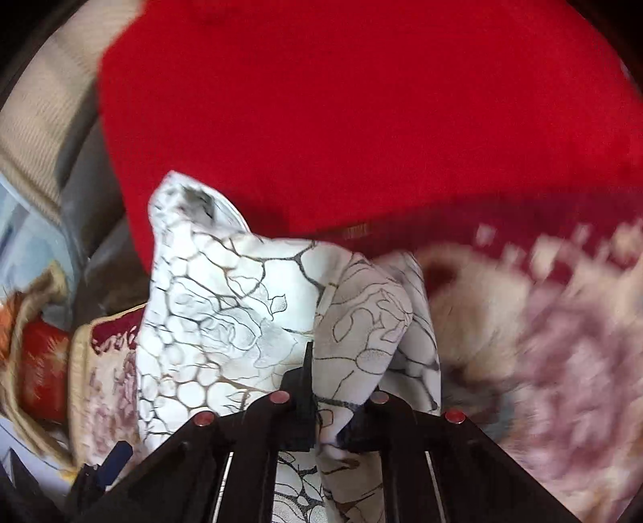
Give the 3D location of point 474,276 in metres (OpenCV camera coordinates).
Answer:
(0.101, -0.003, 0.147)

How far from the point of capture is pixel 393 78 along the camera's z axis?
0.539ft

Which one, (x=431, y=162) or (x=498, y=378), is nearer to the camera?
(x=498, y=378)

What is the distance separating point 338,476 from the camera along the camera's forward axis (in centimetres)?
6.8

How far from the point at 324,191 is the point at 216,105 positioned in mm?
156

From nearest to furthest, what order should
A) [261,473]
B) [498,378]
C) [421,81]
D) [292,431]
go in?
[261,473], [292,431], [498,378], [421,81]

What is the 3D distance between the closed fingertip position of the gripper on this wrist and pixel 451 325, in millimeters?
80

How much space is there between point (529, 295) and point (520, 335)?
0.090 feet

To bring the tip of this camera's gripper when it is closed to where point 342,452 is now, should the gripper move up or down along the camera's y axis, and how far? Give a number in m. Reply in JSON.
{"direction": "down", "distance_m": 0.023}

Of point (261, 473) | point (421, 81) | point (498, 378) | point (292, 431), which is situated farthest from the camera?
point (421, 81)

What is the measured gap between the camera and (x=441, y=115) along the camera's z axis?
172 mm

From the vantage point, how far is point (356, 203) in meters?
0.218

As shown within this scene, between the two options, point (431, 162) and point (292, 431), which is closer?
point (292, 431)

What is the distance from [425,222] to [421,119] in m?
0.098

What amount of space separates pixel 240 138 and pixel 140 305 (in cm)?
41.3

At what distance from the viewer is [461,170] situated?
0.189m

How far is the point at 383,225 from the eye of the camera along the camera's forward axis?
213 mm

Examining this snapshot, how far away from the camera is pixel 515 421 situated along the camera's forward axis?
89 millimetres

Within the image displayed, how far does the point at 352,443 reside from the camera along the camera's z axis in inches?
2.70

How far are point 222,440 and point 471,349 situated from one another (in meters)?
0.138

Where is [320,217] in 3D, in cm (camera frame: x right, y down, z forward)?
(-0.5, -5.9, 22.7)

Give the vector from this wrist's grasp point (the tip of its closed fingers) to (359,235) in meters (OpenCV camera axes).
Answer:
(0.029, -0.077, 0.089)

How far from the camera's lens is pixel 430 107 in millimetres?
171

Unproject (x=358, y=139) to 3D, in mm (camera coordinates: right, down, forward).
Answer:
(29, -126, 194)

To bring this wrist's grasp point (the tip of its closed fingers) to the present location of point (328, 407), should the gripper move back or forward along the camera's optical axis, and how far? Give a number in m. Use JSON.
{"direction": "back", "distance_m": 0.048}

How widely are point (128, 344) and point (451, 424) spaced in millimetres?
504
